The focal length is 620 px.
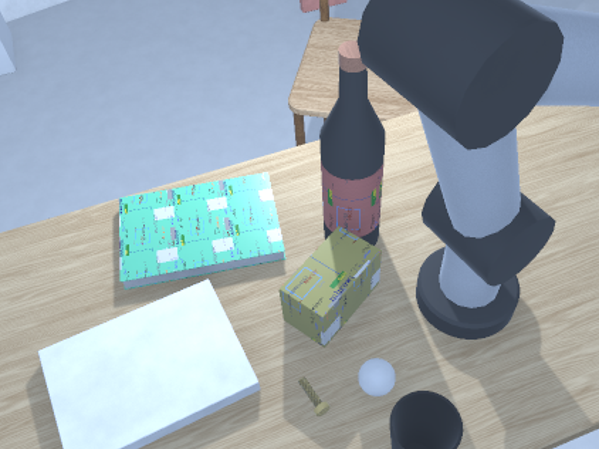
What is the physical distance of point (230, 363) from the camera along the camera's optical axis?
0.72 m

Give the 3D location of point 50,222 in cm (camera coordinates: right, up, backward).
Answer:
(-35.7, 0.2, -90.6)

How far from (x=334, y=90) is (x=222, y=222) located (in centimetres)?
91.6

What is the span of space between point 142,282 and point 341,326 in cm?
26.9

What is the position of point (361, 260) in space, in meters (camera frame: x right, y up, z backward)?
(0.074, -0.044, -0.742)

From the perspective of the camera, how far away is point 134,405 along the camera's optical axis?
2.296 ft

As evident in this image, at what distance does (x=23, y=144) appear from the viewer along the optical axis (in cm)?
229.8

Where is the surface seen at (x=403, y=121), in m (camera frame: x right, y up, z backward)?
(0.168, 0.165, -0.996)

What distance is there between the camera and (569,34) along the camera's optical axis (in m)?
0.44

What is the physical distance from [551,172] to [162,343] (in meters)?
0.60

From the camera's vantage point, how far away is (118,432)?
68.1 cm

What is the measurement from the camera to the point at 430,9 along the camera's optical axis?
399 mm

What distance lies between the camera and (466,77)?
1.238 ft

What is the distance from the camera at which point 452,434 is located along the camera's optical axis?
59.3 centimetres

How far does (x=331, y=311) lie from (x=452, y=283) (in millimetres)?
146

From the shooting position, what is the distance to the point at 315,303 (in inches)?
27.89
